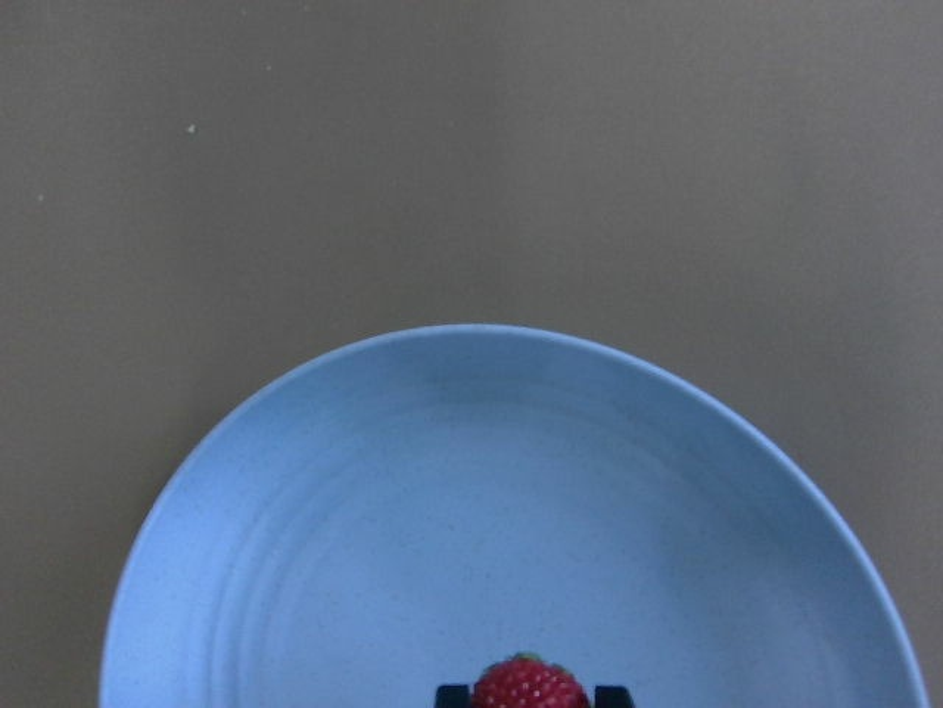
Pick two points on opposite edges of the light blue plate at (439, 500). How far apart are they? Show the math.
True size ≈ 18.4 cm
Opposite edges: (149, 516), (837, 516)
Apparent size = 837 − 149 = 688 px
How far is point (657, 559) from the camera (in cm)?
19.6
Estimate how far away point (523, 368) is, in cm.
19.0
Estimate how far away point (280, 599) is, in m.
0.21
